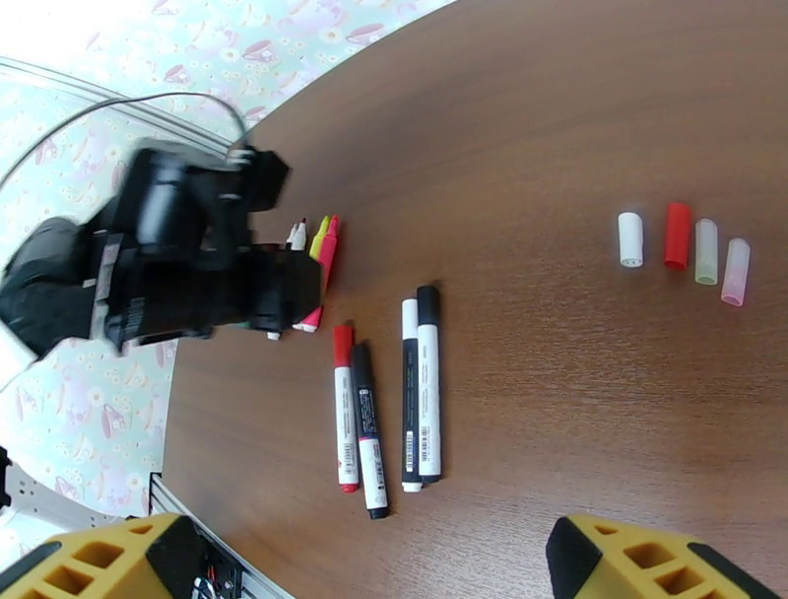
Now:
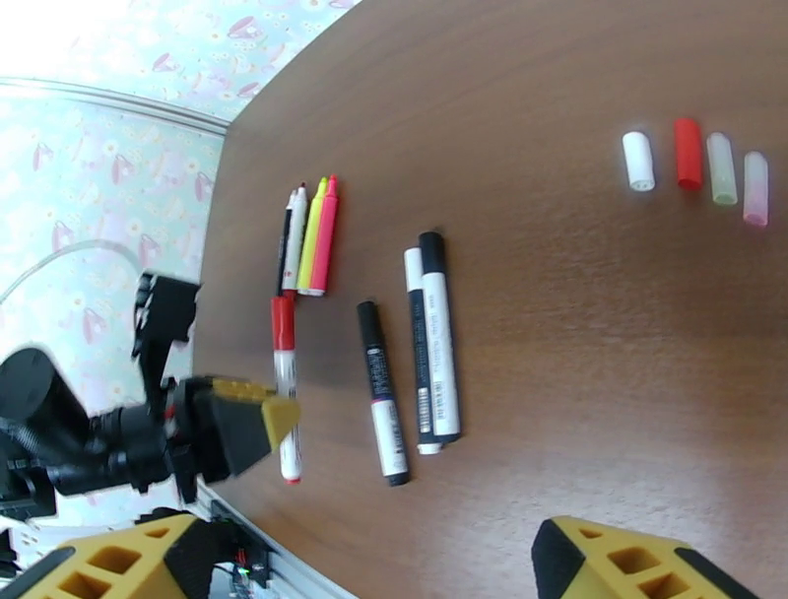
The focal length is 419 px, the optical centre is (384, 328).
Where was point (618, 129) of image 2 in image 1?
[615, 207]
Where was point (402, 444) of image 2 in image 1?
[384, 481]
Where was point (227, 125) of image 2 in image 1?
[228, 145]
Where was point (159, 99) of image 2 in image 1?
[166, 109]
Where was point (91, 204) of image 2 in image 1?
[88, 207]
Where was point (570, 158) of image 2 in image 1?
[567, 229]
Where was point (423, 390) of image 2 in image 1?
[410, 433]
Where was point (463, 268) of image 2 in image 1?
[456, 323]
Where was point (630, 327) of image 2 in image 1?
[607, 390]
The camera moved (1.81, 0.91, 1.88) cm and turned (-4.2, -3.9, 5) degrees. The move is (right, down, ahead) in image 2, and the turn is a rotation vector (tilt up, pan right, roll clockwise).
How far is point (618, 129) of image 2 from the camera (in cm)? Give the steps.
Same point in image 1: (615, 207)
Lens distortion: too large to triangulate
Estimated depth ≈ 19.5 cm
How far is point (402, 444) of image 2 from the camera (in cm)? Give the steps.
Same point in image 1: (384, 481)
Lens distortion: small
Without the rotation = (384, 481) rotated by (4.2, 3.9, -5) degrees = (424, 446)
Shift in x = 424 − 402 = 22 px
Pixels from centre = 424 − 384 = 40 px
Depth = (focal length × move right − pixels from centre × move ahead) ÷ shift = (419 × 1.81 − 40 × 1.88) ÷ 22 = (758.39 − 75.2) ÷ 22 = 683.19 ÷ 22 = 31.1 cm
